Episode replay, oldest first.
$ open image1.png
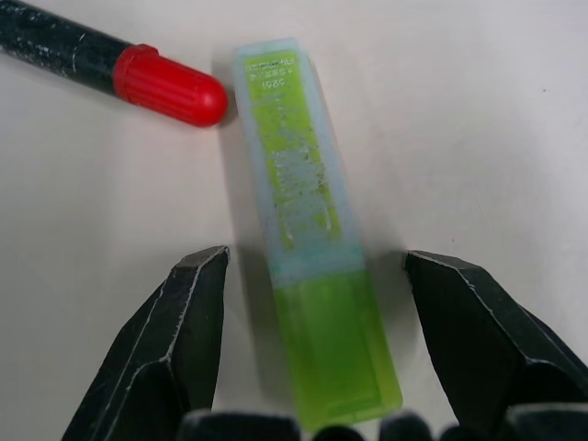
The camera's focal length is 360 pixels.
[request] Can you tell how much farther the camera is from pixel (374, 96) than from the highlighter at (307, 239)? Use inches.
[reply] 1.2 inches.
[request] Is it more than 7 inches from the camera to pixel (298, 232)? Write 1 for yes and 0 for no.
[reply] 0
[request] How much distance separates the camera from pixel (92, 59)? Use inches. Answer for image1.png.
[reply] 4.3 inches.
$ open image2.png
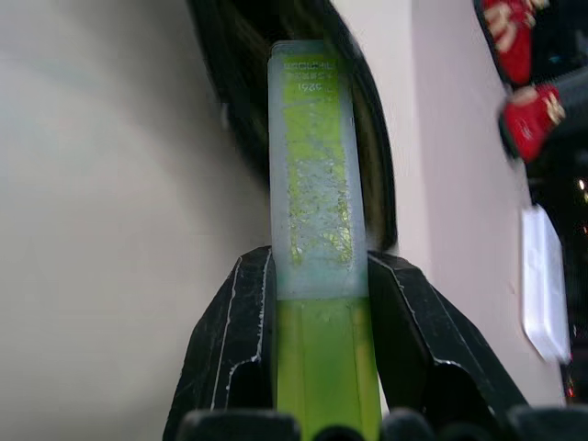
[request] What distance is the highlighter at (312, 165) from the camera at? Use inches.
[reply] 3.8 inches.
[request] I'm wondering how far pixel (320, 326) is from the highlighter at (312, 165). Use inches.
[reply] 1.6 inches.
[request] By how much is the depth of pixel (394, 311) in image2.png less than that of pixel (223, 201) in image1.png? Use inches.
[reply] 1.5 inches.
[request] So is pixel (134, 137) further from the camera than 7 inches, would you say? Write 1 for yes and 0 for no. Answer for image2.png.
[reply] 0
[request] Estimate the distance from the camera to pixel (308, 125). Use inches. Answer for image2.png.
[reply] 3.9 inches.
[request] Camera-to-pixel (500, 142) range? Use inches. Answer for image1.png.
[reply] 4.8 inches.
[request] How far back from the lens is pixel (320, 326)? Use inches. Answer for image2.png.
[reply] 3.3 inches.
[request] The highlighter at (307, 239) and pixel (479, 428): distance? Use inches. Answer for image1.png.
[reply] 2.1 inches.
